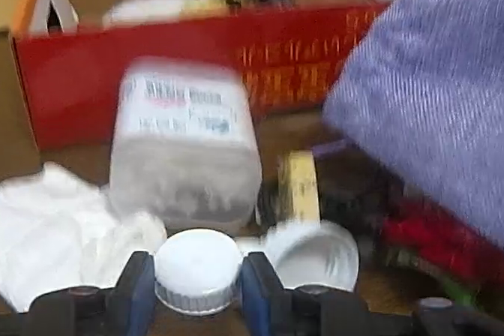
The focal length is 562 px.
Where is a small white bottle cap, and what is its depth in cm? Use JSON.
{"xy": [196, 278], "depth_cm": 13.8}
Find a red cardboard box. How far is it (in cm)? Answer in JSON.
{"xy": [72, 88], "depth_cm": 29.2}
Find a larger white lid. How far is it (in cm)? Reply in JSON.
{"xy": [317, 258], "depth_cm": 19.6}
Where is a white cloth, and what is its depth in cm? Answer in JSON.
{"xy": [46, 235], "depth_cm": 22.9}
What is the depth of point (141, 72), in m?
0.279
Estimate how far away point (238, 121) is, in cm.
24.8
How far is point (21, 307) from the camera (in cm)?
19.7
